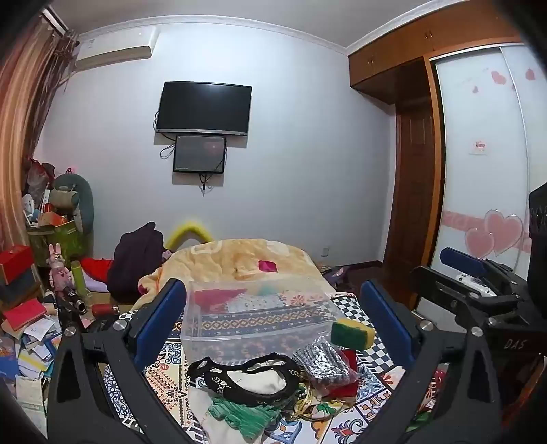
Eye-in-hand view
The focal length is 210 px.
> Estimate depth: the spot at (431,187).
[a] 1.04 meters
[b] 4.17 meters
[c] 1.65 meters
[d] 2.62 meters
[c] 1.65 meters
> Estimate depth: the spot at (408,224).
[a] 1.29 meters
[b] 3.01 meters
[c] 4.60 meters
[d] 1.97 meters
[d] 1.97 meters
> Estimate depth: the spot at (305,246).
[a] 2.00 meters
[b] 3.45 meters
[a] 2.00 meters
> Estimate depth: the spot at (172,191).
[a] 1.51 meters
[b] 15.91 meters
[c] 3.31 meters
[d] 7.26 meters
[a] 1.51 meters
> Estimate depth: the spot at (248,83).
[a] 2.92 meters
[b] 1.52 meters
[b] 1.52 meters
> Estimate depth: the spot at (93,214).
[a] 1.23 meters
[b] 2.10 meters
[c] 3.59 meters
[a] 1.23 meters
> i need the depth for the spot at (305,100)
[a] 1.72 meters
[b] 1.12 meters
[a] 1.72 meters
